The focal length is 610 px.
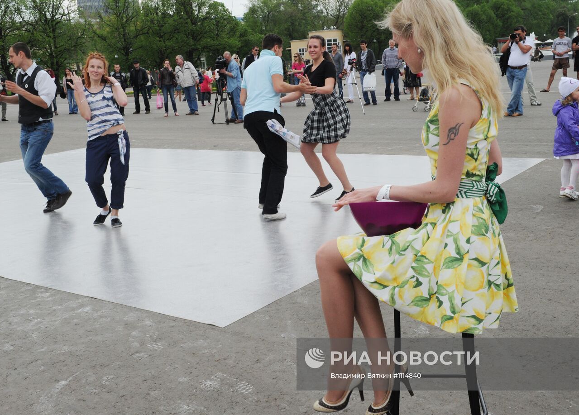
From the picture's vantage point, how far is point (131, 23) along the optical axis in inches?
2645

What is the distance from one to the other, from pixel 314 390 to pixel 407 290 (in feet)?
3.53

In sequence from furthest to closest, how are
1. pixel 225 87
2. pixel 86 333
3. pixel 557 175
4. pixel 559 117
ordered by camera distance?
1. pixel 225 87
2. pixel 557 175
3. pixel 559 117
4. pixel 86 333

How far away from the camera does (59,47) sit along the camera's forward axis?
5797 cm

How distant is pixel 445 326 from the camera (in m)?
2.23

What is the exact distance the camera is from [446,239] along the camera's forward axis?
2.27 m

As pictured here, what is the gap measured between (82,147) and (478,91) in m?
13.0

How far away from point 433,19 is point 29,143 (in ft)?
20.7

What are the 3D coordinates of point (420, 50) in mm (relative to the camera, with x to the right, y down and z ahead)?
(506, -603, 2345)

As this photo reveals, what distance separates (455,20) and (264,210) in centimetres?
442

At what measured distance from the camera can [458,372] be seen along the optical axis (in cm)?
319

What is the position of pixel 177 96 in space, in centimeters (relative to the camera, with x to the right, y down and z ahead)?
(-648, -646, 3551)

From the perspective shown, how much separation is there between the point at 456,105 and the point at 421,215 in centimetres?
45

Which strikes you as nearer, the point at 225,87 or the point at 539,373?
the point at 539,373

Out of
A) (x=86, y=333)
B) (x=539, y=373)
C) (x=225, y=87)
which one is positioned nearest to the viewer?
(x=539, y=373)

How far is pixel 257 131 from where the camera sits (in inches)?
257

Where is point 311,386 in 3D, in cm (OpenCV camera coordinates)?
(11, 92, 313)

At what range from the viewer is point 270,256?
5.28 meters

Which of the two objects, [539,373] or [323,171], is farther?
[323,171]

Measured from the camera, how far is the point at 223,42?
246ft

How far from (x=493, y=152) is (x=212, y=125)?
1502 centimetres

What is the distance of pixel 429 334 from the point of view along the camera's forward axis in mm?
3619

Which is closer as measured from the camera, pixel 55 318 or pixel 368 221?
pixel 368 221
